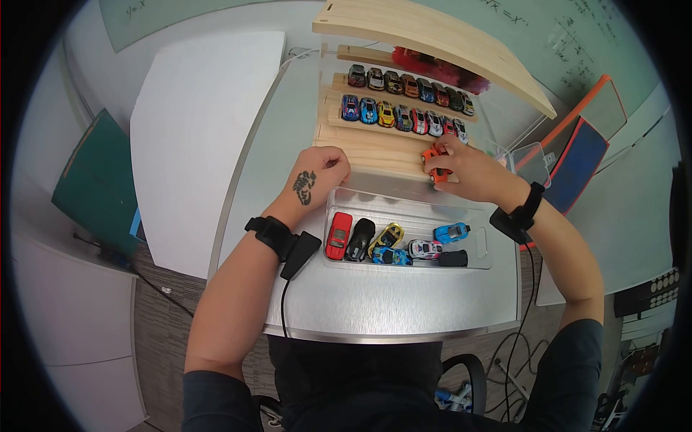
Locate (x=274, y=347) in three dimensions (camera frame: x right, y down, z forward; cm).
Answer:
(-15.3, 26.6, 37.9)

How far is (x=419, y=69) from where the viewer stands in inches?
12.28

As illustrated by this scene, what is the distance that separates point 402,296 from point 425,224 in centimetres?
13.0

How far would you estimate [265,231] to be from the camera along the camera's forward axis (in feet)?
0.849

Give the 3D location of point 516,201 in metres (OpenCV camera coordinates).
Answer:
(0.228, -0.023, 0.238)

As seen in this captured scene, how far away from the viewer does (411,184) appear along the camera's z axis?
0.393m

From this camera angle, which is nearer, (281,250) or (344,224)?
(281,250)

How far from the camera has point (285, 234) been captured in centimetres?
27.9

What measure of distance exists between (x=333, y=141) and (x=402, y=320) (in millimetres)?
326

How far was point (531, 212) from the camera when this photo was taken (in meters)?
0.226

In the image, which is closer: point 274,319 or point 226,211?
point 274,319

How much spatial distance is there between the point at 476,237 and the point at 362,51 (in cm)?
39.1

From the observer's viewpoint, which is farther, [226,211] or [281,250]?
[226,211]

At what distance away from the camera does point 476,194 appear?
0.941ft

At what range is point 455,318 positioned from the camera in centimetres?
32.0

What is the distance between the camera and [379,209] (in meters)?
0.360

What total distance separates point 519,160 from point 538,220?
793 millimetres

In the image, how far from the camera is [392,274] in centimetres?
32.9

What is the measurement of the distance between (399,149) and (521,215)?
246 mm

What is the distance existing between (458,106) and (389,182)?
206 millimetres

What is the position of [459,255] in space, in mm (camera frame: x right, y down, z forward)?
(184, 64, 334)
